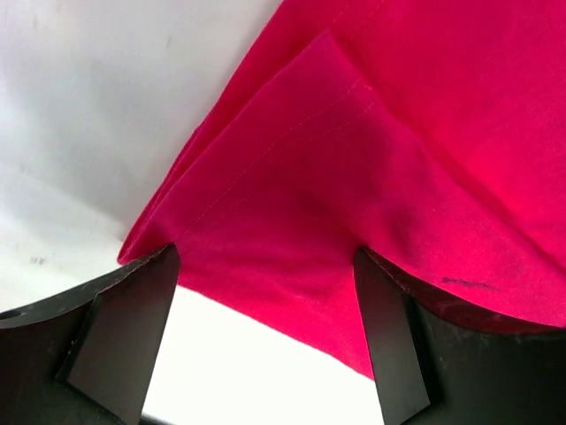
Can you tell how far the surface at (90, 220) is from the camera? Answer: Maybe 15.0 cm.
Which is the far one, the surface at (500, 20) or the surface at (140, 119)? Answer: The surface at (140, 119) is more distant.
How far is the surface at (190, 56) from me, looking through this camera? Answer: Around 10.5 cm.
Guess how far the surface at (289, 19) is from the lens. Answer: Somewhere near 9.7 cm.
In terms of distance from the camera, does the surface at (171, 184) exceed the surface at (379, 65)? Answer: yes
